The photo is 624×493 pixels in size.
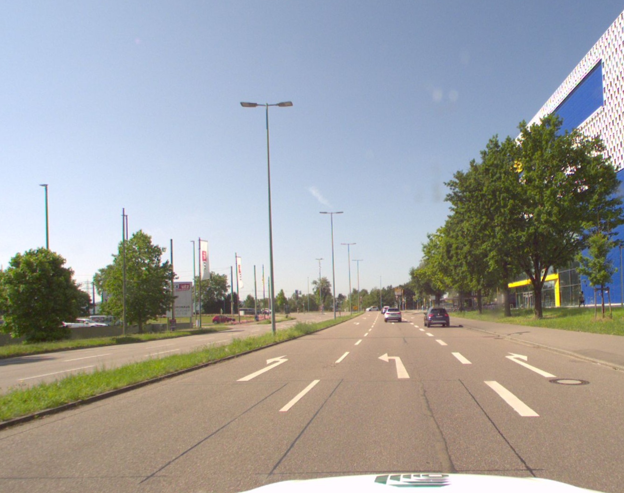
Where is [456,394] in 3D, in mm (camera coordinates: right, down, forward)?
(2395, 2410, 7069)

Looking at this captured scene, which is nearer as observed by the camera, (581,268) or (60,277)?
(581,268)

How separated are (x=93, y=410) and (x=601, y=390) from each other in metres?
8.27

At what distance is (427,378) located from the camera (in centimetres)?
902

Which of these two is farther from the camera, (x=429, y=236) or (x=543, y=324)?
(x=429, y=236)

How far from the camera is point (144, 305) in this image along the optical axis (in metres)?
48.1

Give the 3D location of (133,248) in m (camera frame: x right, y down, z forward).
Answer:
(-17.05, 0.51, 50.28)

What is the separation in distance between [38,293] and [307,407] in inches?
1317

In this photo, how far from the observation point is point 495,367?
1012cm

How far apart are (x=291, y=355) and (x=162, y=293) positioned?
35.8 meters

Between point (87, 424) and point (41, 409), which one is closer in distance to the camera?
point (87, 424)

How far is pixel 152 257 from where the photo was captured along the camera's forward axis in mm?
49169

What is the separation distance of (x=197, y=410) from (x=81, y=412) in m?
1.71

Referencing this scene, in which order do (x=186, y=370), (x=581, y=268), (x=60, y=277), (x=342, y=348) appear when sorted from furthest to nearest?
(x=60, y=277) → (x=581, y=268) → (x=342, y=348) → (x=186, y=370)

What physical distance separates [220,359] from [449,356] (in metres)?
6.79

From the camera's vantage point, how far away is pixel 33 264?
35.3 metres

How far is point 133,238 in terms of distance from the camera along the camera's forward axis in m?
50.4

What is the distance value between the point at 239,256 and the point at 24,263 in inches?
1693

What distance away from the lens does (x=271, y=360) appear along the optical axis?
13.5m

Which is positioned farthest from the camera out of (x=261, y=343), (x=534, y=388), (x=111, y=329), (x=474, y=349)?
(x=111, y=329)

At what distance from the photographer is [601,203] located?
1100 inches

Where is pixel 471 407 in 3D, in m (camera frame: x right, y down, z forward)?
(2.32, 2.31, 6.15)

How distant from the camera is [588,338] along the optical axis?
595 inches
